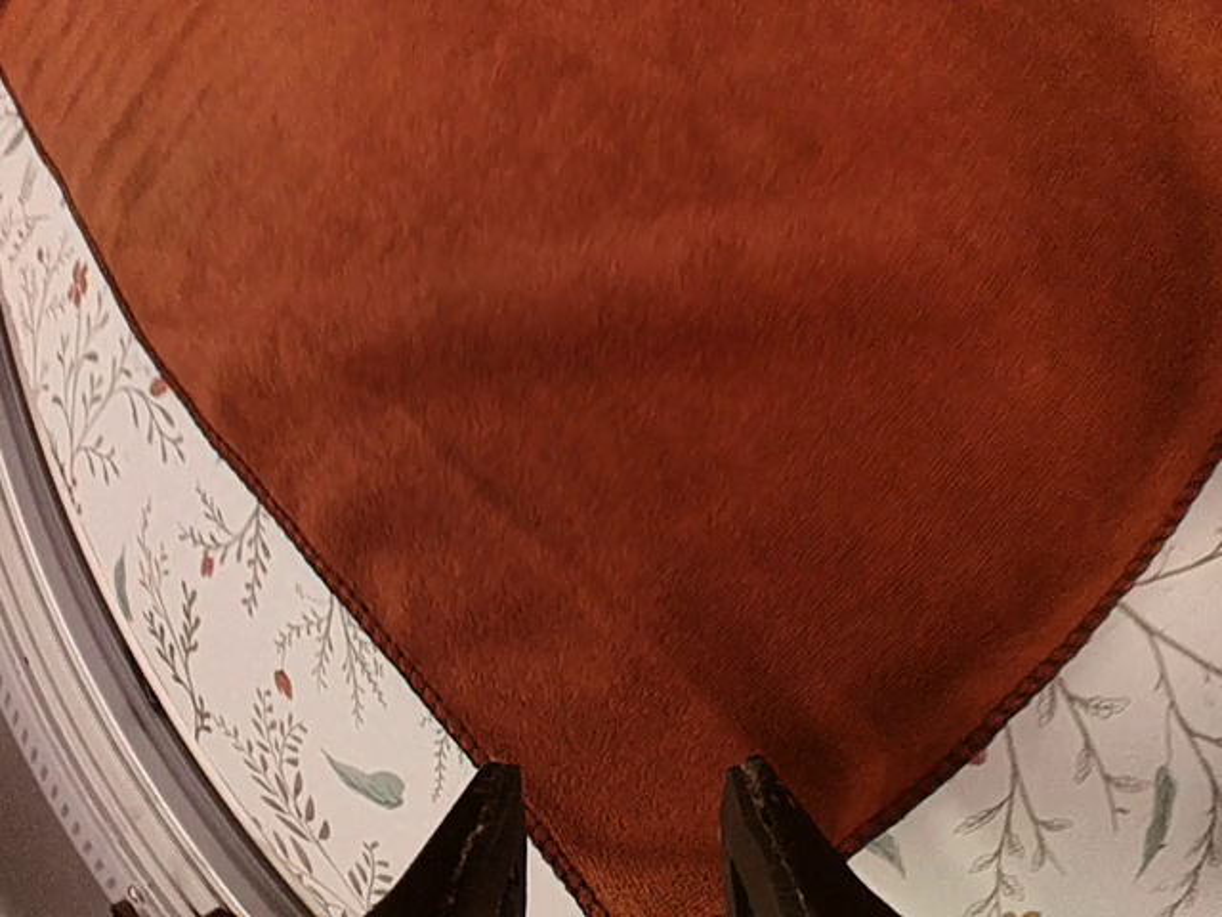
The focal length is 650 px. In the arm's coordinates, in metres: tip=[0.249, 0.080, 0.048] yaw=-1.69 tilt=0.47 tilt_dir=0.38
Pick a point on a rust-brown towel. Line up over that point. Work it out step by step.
Rust-brown towel: pixel (722, 373)
Going straight down, the gripper lands at: (668, 691)
Offset right in the picture ≈ 0.012 m
Offset up in the picture ≈ 0.068 m
Picture right, in the arm's axes = (cos(yaw), sin(yaw)) = (cos(-1.69), sin(-1.69)) = (-0.119, -0.993)
Picture up, in the arm's axes = (-sin(yaw), cos(yaw)) = (0.993, -0.119)
Move = offset right · picture right + offset up · picture up = 0.012 · (-0.119, -0.993) + 0.068 · (0.993, -0.119) = (0.066, -0.020) m
New position = tip + move = (0.249, 0.080) + (0.066, -0.020) = (0.315, 0.060) m
Length of the move = √(0.066² + (-0.020)²) = 0.069 m
Lined up before the move (within 0.02 m)? 0.069 ≥ 0.02, so no
